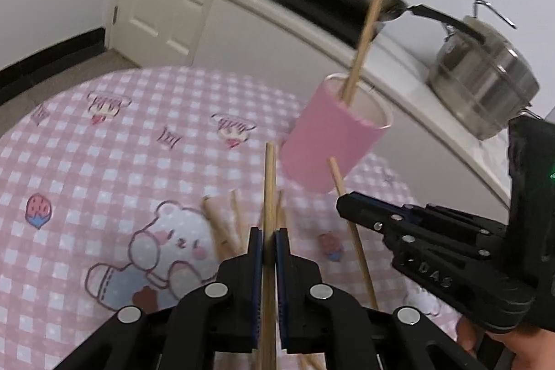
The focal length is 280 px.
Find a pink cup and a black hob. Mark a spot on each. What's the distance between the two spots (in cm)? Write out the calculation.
Pink cup: pixel (329, 128), depth ≈ 25.7 cm
Black hob: pixel (316, 5), depth ≈ 50.6 cm
Offset across the image ≈ 29.6 cm
Depth offset = 50.6 - 25.7 = 24.9 cm
Distance = √(offset across the image² + depth offset²) = √(29.6² + 24.9²) = 38.7 cm
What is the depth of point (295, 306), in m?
0.075
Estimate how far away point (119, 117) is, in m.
0.270
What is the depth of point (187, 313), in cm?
6.9
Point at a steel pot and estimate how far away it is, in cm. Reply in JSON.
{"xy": [486, 83], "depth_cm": 47.8}
